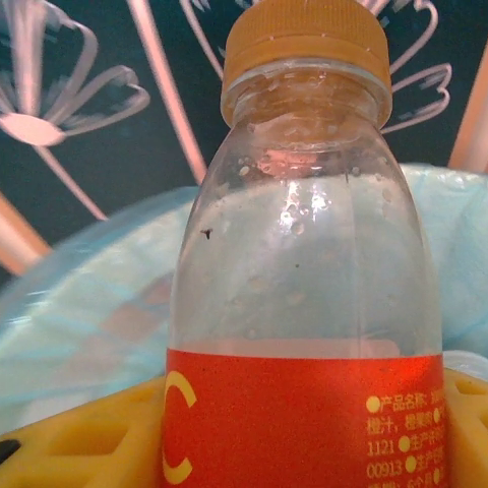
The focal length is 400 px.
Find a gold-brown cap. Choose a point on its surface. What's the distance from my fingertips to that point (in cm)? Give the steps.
Where the fingertips would meet: at (300, 396), depth ≈ 9.3 cm
Gold-brown cap: at (277, 29), depth ≈ 8.2 cm
Ahead = object depth - fingertip depth = 8.2 - 9.3 = -1.1 cm
Right of the fingertips ≈ -0.5 cm
Down from the fingertips ≈ -7.9 cm
Distance = sqrt(ahead^2 + right^2 + down^2) = sqrt((-1.1)^2 + (-0.5)^2 + (-7.9)^2) = 8.0 cm
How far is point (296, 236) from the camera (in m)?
0.066
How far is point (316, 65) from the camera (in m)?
0.081
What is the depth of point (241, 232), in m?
0.068
